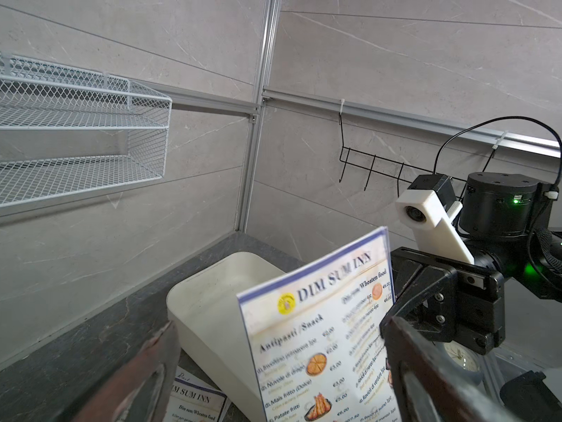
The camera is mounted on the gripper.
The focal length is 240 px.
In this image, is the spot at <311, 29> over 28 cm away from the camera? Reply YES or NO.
YES
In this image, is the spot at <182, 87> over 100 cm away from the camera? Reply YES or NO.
NO
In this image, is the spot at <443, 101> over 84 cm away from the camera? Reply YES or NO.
NO
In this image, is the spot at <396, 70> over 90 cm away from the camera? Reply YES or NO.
NO
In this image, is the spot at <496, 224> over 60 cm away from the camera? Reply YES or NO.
NO
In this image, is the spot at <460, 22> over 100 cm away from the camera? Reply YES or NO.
NO
